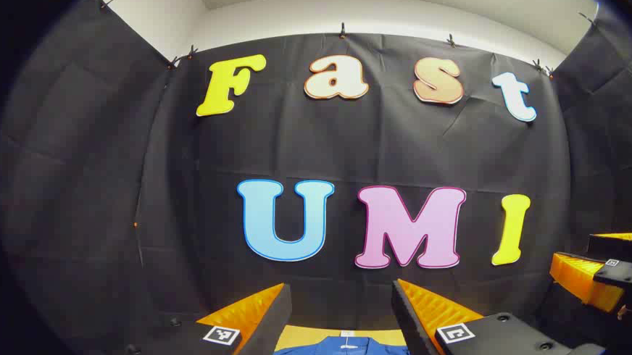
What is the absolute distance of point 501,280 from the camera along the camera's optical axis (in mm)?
514

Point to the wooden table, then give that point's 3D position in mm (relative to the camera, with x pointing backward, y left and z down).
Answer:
(309,336), at (-660, 41, 656)

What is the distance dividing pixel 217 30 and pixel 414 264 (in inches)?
68.62

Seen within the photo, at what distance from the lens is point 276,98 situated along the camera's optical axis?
2.928 ft

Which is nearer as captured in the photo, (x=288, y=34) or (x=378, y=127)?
(x=378, y=127)

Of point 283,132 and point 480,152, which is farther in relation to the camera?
point 283,132

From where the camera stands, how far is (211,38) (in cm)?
106.4

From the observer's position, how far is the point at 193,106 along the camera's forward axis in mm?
940

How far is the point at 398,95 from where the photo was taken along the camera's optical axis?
774mm

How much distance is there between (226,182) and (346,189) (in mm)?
455

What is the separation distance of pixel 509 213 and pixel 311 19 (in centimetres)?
140.5

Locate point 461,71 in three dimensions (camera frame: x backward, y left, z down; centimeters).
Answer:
(-72.7, -58.4, -51.4)

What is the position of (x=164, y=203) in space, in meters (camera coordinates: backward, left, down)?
(-0.875, 0.686, 0.120)

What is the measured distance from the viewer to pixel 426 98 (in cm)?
75.2

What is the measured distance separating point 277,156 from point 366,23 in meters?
0.96

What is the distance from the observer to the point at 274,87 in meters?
0.91

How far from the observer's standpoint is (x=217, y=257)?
0.81m

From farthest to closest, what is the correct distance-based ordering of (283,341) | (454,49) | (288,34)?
(288,34), (454,49), (283,341)
